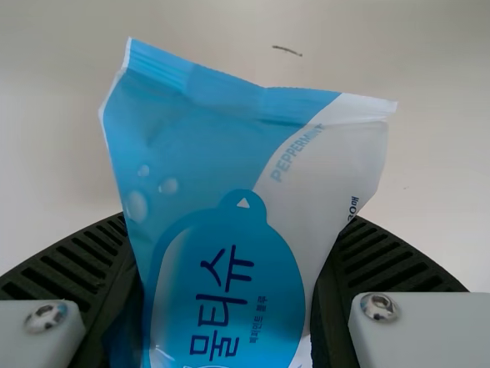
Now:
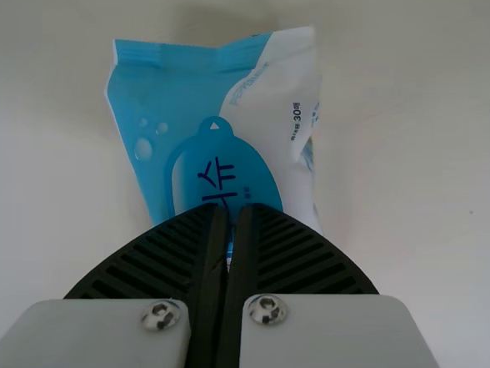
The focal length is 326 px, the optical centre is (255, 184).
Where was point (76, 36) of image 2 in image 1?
[147, 28]
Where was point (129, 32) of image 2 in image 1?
[187, 32]
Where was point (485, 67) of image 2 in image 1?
[416, 88]
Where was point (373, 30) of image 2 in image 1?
[350, 55]
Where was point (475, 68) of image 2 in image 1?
[411, 88]
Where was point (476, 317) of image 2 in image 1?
hidden
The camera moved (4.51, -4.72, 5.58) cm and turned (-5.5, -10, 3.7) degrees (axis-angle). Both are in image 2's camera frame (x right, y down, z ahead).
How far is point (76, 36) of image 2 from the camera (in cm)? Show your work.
Match in image 1: (147, 28)
Lens distortion: small
Corrected for the turn = (147, 28) rotated by (5.5, 10, -3.7) degrees = (193, 1)
Parallax in x = 193 - 76 = 117 px
Pixels from centre = 193 - 255 = -62 px
Depth = (focal length · move right - pixels from centre · move ahead) / parallax = (326 · 4.51 - (-62) · 5.58) / 117 = (1470.26 - (-345.96)) / 117 = 1816.22 / 117 = 15.5 cm
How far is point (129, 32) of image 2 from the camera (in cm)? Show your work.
Match in image 1: (187, 32)
Lens distortion: small
Corrected for the turn = (187, 32) rotated by (5.5, 10, -3.7) degrees = (232, -1)
Parallax in x = 232 - 129 = 103 px
Pixels from centre = 232 - 255 = -23 px
Depth = (focal length · move right - pixels from centre · move ahead) / parallax = (326 · 4.51 - (-23) · 5.58) / 103 = (1470.26 - (-128.34)) / 103 = 1598.6 / 103 = 15.5 cm
